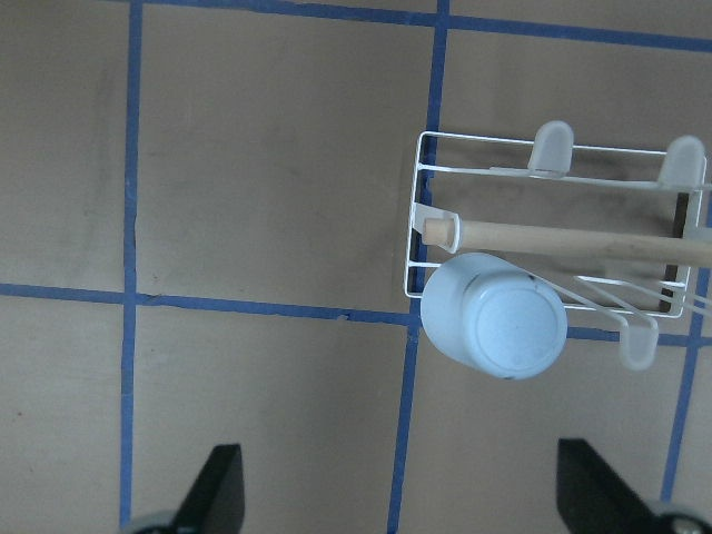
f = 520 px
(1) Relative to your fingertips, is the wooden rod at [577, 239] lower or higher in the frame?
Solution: The wooden rod at [577, 239] is higher in the frame.
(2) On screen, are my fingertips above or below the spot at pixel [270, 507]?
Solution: In the photo, the fingertips are above the spot at pixel [270, 507].
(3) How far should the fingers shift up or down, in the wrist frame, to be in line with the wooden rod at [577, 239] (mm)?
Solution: Nudge it 61 mm up.
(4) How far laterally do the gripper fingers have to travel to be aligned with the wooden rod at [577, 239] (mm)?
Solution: For the wooden rod at [577, 239]: 94 mm to the right.
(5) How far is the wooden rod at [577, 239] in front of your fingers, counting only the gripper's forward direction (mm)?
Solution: It's 98 mm.
